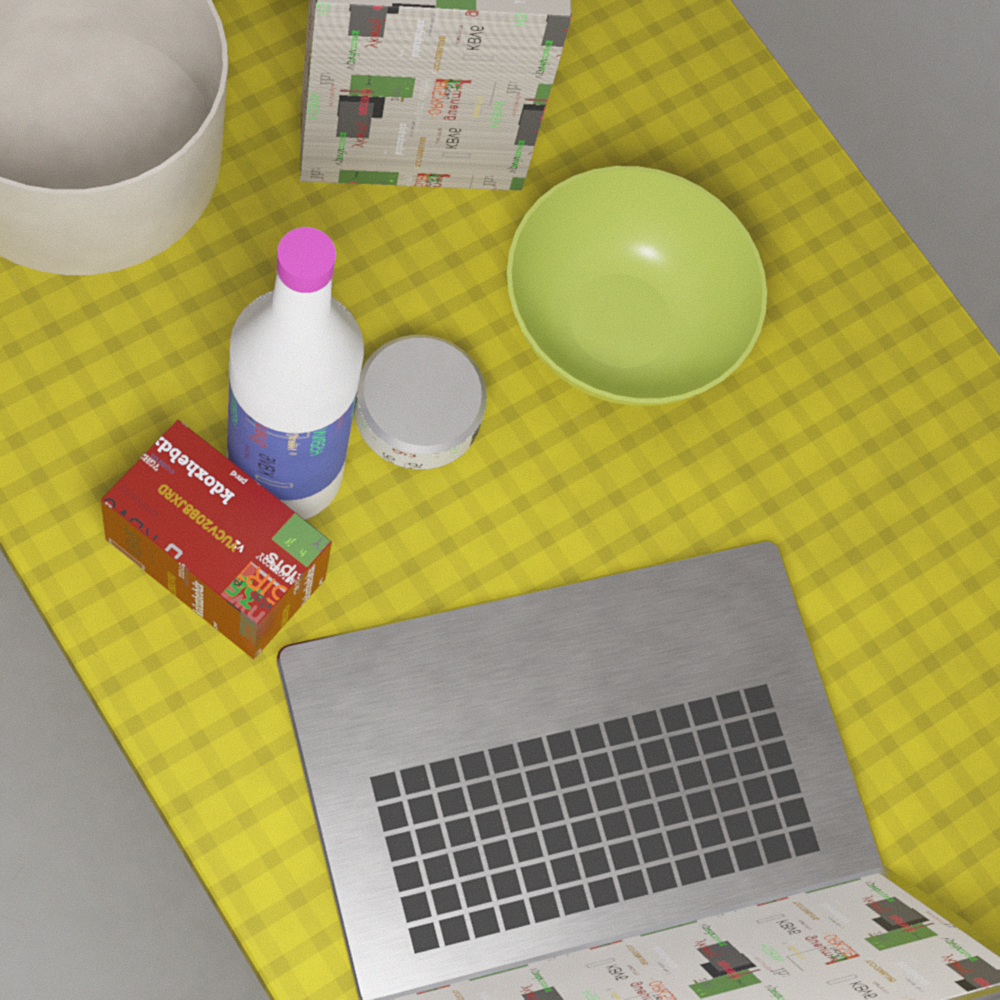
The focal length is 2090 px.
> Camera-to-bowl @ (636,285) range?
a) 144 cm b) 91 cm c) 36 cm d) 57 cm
a)
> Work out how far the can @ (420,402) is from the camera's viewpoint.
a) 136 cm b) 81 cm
a)
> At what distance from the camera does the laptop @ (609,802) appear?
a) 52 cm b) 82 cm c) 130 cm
c)
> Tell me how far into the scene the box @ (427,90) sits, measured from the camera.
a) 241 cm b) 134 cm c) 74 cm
b)
